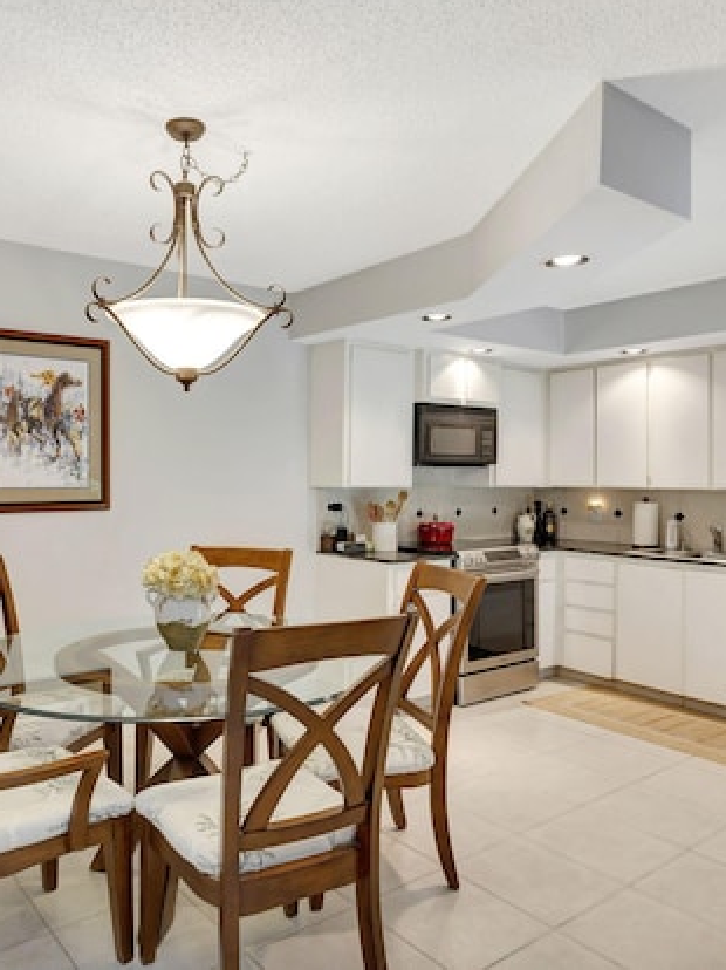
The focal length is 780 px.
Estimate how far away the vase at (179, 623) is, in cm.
249.8
